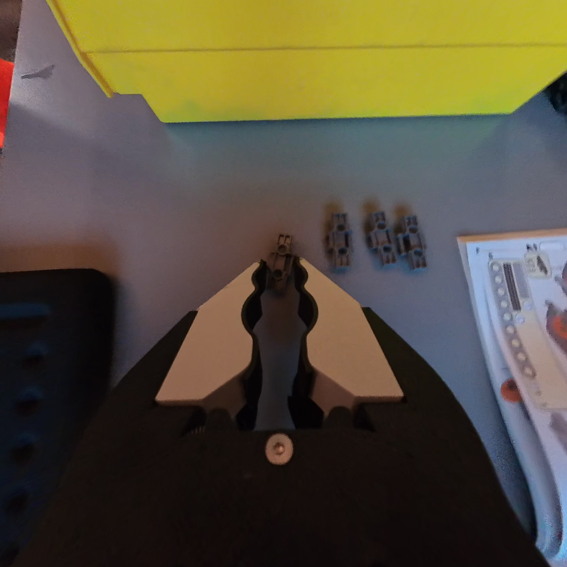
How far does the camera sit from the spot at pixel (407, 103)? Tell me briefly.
Roughly 6.6 inches.
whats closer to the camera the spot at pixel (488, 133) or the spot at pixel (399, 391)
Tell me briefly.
the spot at pixel (399, 391)
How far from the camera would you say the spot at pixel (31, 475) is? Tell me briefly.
Somewhere near 4.5 inches.
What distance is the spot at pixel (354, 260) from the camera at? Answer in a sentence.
I'd say 6.3 inches.
